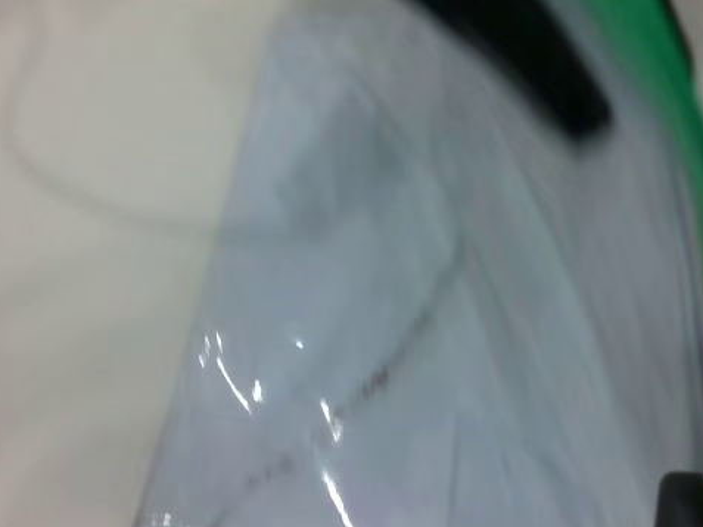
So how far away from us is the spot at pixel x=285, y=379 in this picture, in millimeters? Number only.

282

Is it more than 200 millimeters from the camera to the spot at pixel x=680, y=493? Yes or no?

no

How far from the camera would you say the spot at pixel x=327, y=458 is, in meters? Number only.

0.27

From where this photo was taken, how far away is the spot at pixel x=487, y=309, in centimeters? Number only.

27

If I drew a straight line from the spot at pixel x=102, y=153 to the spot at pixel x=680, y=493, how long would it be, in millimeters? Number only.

245

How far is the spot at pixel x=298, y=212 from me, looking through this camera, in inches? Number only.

11

